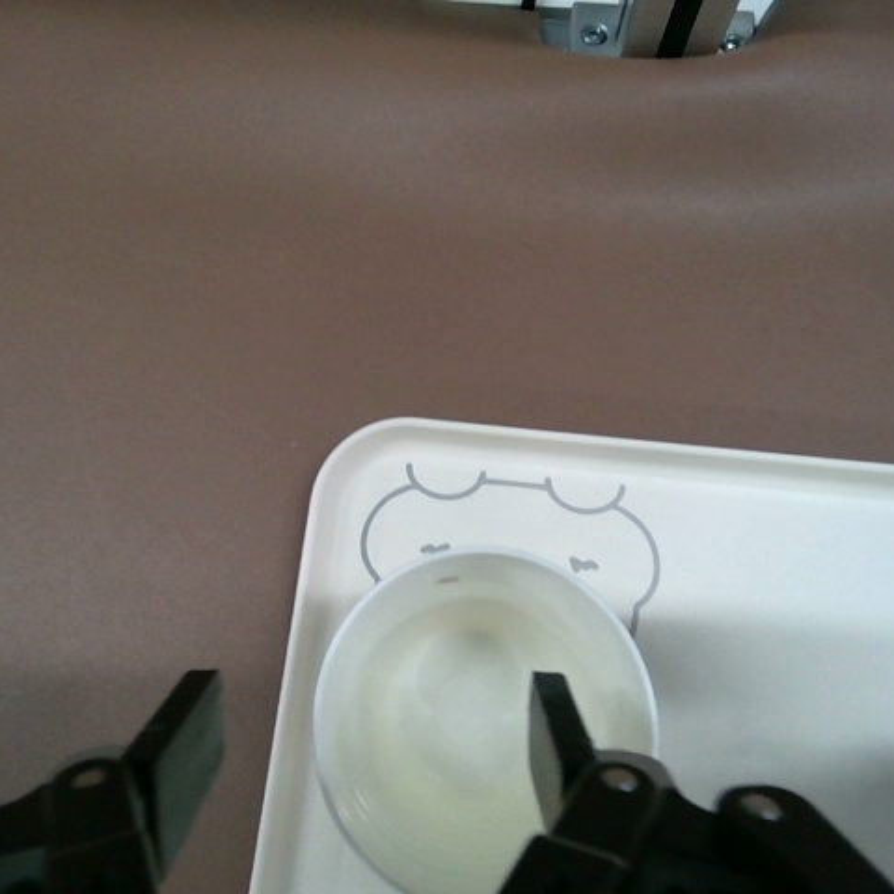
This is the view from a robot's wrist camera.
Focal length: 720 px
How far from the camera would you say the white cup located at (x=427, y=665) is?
18.4 centimetres.
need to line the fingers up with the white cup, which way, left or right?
Right.
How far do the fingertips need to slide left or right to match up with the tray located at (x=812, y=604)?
Right 14.3 centimetres.
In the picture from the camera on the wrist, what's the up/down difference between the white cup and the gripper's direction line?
Up 0.7 centimetres.
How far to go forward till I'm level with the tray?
7.8 centimetres.
